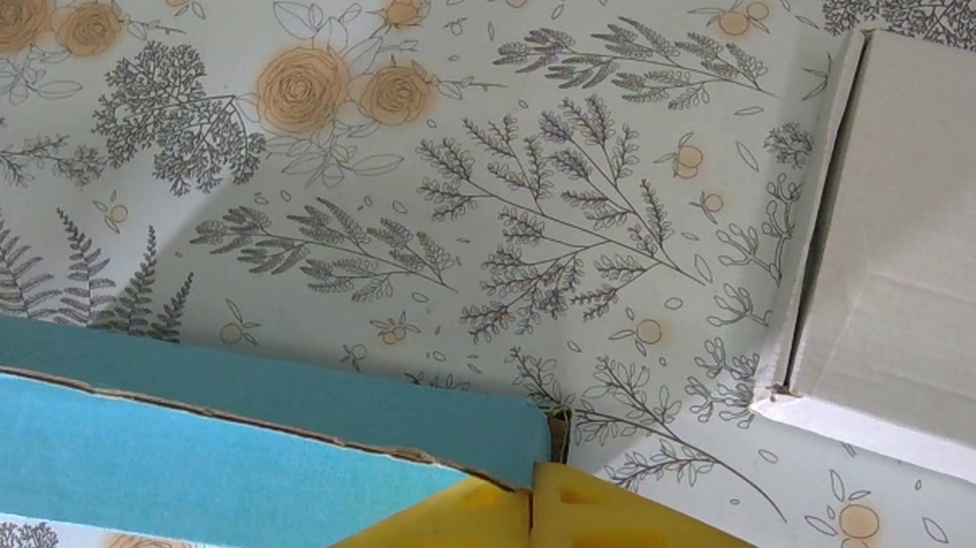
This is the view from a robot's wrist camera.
Q1. how far to the box at (899, 349) from the fingertips
A1. 15.2 cm

